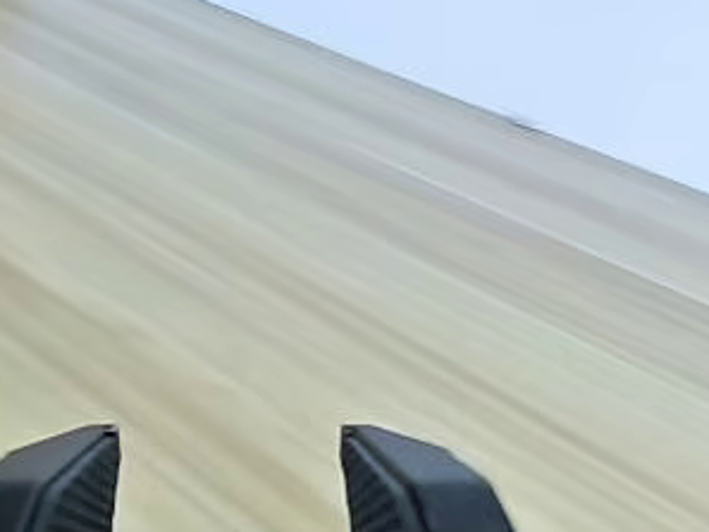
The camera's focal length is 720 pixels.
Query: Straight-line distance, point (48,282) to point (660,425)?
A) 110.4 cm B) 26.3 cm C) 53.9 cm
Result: B) 26.3 cm
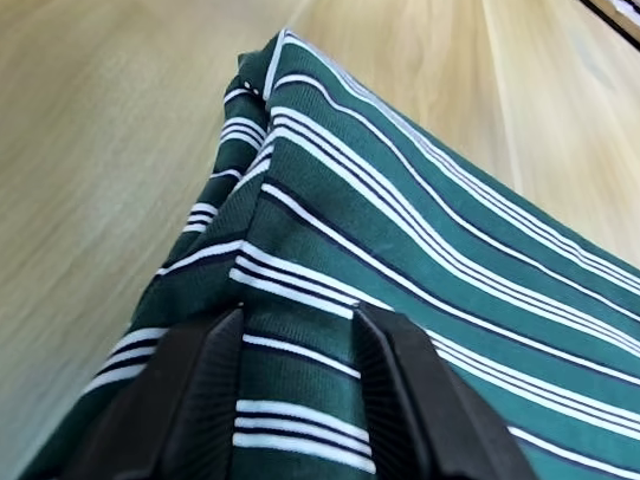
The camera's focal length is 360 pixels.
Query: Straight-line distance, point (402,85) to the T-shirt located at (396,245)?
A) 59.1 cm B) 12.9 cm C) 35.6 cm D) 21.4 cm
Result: B) 12.9 cm
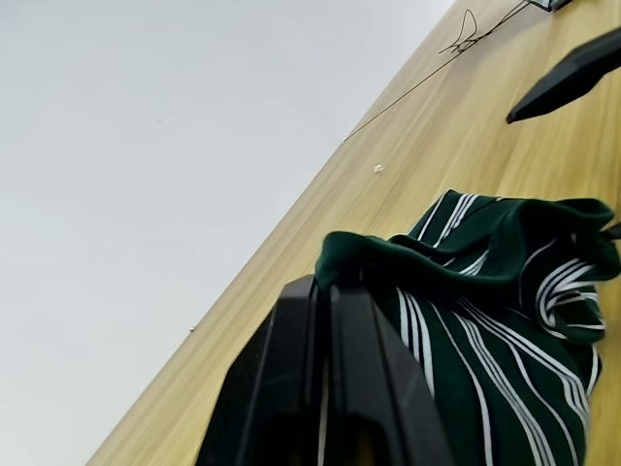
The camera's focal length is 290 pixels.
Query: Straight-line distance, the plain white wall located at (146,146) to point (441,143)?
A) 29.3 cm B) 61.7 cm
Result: B) 61.7 cm
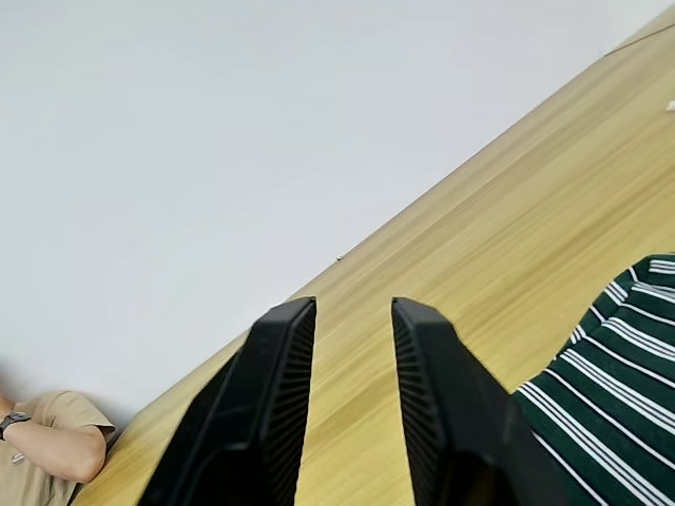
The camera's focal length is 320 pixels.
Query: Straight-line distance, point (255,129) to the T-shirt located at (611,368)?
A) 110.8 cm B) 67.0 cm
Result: B) 67.0 cm
